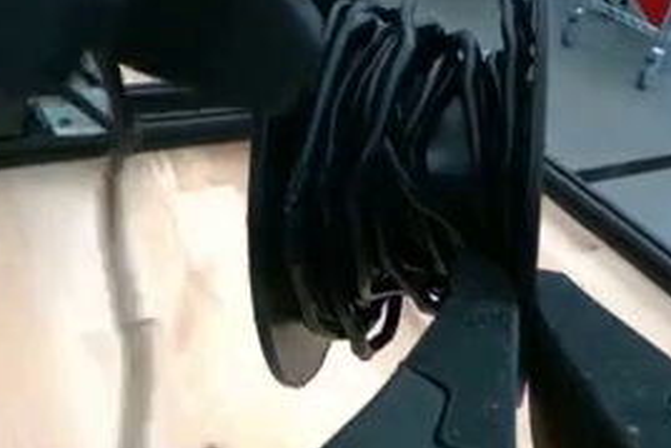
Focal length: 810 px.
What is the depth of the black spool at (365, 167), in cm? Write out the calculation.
Real size ≈ 4.1 cm
Endpoints: (252, 164), (540, 174)
Size in pixels = √((540 − 252)² + (174 − 164)²) = 288 px
Distance = focal length × real size ÷ size in pixels = 810 × 4.1 ÷ 288 = 11.5 cm
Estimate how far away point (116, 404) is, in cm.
37.9
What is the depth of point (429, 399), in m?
0.068
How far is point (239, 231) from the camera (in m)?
0.516
